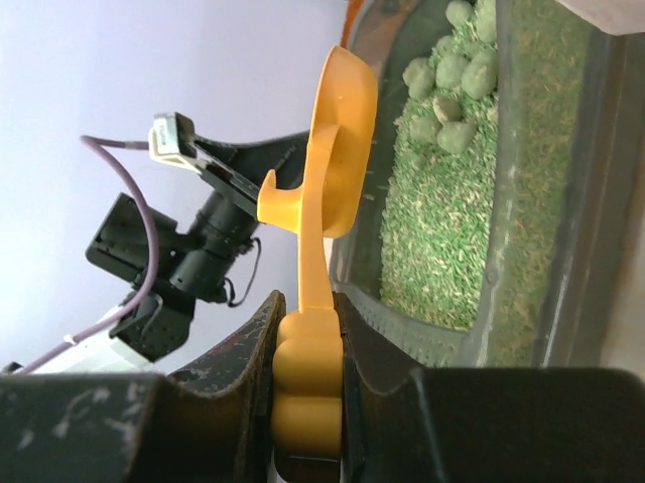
Q1. How far off is point 529,150 from point 138,175 (cm)? Just the number.
A1. 72.3

Q2. What's the depth of point 422,314 in this frame (cm)? Just the number.
A2. 34.7

Q3. What's the depth to point 75,156 (cm)? Just the number.
A3. 71.0

Q4. I'd like the distance from the camera to point 270,284. Use cm. Just the number.
A4. 84.3

Q5. By how much does the camera's distance to point 138,175 exceed its distance to point 529,150 (cm)? Just the number.
A5. 56.1

